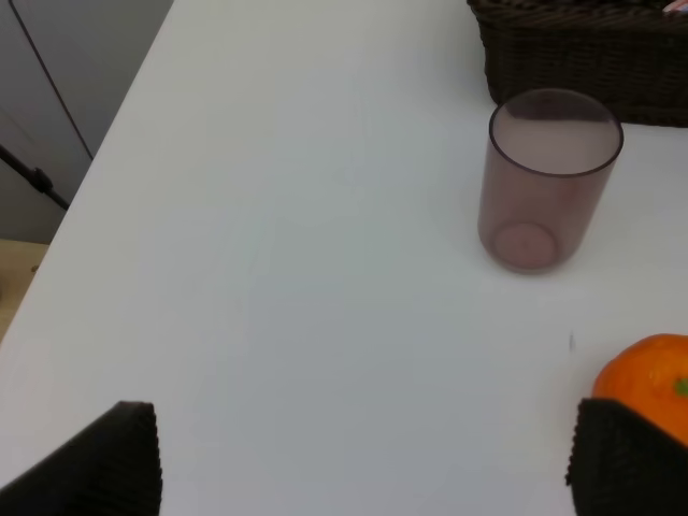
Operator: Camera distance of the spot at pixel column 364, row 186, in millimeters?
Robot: 440
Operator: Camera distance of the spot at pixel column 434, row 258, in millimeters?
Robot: 405
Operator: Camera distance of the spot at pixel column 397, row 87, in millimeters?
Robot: 496
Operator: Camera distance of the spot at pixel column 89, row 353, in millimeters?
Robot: 370
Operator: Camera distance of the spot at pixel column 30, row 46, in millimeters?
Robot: 934
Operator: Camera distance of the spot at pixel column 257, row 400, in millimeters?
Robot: 354
